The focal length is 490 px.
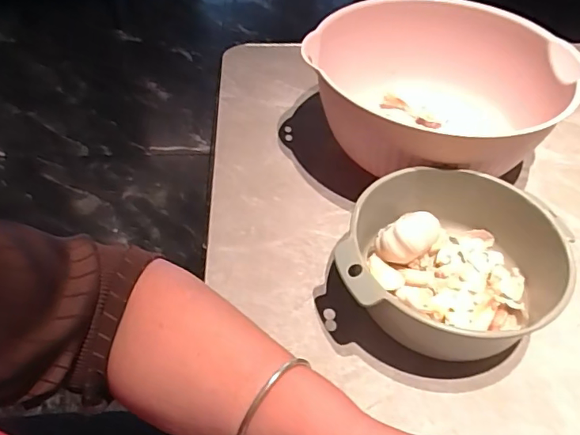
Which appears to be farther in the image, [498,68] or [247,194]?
[498,68]

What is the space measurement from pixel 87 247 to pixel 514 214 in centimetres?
34.3

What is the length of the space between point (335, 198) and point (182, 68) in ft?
5.508

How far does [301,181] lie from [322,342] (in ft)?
0.607

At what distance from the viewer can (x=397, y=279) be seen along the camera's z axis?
0.412m

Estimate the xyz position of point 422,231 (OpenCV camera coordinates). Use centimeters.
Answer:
(11.1, 1.2, 41.5)

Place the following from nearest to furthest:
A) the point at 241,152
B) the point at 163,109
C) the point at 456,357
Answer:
the point at 456,357
the point at 241,152
the point at 163,109

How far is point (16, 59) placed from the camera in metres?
1.993

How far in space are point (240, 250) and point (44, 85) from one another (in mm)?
1769

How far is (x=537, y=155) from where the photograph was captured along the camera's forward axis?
553 mm

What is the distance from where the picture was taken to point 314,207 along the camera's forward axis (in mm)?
491

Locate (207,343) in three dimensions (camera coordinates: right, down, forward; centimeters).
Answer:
(-5.1, 7.8, 30.4)

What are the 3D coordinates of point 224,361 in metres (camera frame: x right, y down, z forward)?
(-0.039, 0.086, 0.294)

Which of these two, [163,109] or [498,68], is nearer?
[498,68]

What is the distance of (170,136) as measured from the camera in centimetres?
174.5

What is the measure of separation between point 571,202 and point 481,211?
135 millimetres

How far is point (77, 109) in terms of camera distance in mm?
1803

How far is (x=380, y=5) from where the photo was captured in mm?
559

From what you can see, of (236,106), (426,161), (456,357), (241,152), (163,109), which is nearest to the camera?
(456,357)

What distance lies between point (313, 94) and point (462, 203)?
0.847 feet

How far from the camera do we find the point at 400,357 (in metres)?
0.381

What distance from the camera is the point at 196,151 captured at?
1.671 m

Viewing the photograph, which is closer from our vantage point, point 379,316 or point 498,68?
point 379,316
